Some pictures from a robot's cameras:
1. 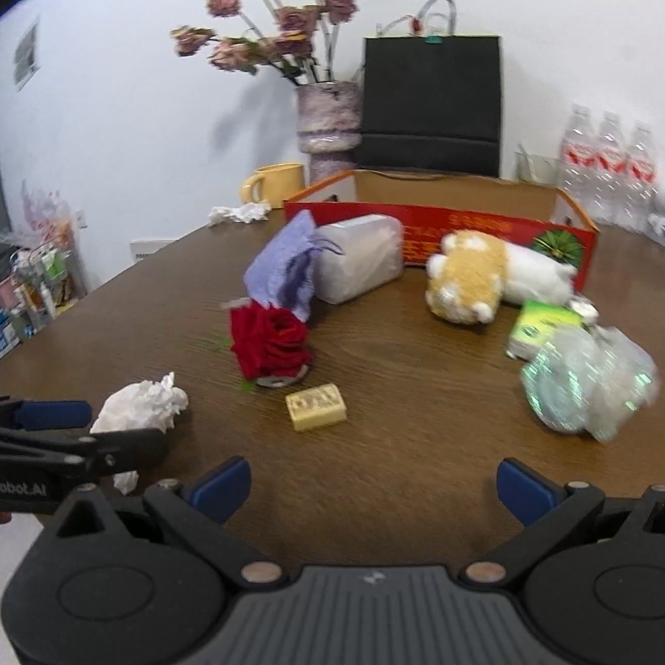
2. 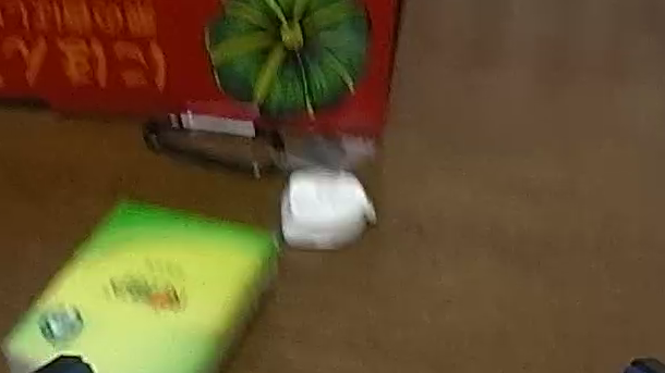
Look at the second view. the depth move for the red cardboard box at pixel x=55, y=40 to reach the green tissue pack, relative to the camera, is closer
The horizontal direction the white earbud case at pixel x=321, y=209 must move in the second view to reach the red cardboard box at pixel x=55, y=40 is left.
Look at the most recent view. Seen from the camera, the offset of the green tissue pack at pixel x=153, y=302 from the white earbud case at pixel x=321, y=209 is 3.9 cm to the left, 2.1 cm down and 5.6 cm back.
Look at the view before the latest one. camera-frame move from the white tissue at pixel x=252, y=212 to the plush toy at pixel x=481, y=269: 28.7 cm to the right, 19.2 cm down and 31.2 cm back
